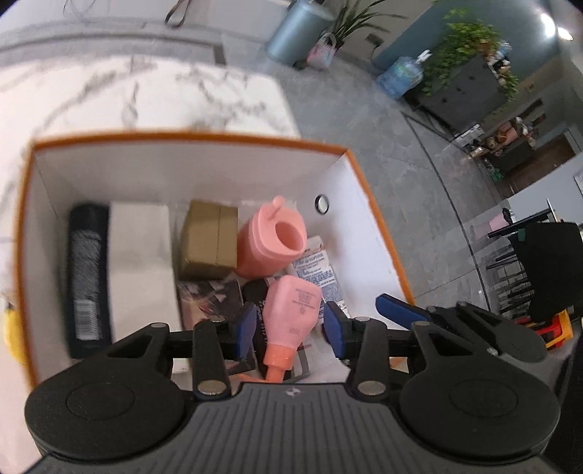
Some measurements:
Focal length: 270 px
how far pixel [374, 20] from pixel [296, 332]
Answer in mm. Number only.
2300
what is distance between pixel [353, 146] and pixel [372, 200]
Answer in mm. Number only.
1182
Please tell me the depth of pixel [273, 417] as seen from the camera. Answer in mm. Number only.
50
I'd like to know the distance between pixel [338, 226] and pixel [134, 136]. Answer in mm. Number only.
229
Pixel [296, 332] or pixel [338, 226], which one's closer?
pixel [296, 332]
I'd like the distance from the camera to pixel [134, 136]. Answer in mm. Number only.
158
